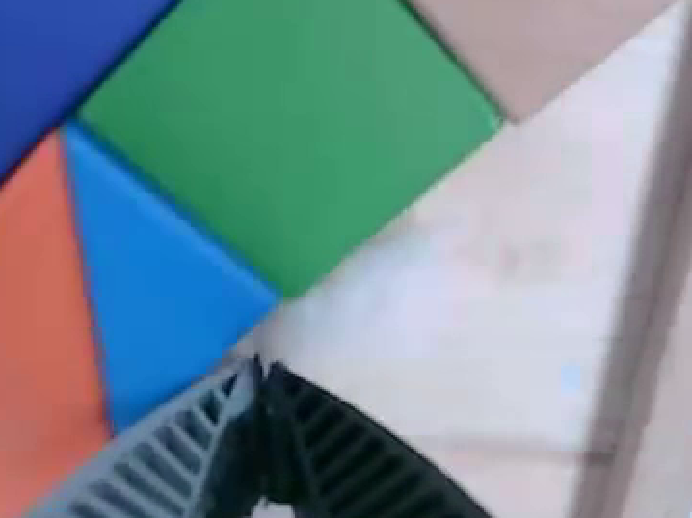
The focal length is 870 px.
depth of pixel (346, 480)
Maybe 106 mm.
Depth reading at pixel (309, 133)?
113 mm, roughly.
please estimate depth for pixel (81, 270)
It's roughly 120 mm from the lens.
How long would a straight line from pixel (592, 8) to pixel (309, 133) be?
Best guess: 37 mm.
Tell me how far into the scene pixel (403, 232) sits, measured from the camera.
Maybe 131 mm.
How far does pixel (103, 22) lie from the point of view of this shot?
I'd say 107 mm.
